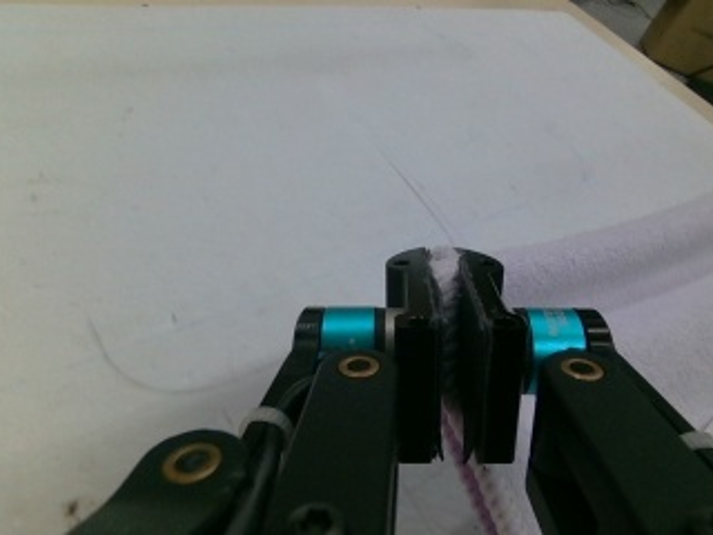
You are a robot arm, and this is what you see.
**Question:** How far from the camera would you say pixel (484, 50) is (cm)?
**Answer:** 35.9 centimeters

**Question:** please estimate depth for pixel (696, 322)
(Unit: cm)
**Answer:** 21.3 centimeters

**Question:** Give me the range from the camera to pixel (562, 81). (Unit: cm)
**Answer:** 36.2 centimeters

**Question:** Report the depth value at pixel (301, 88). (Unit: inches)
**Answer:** 10.5 inches

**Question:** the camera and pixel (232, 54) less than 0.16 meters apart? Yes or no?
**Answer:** no

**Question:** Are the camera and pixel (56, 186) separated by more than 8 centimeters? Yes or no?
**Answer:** yes

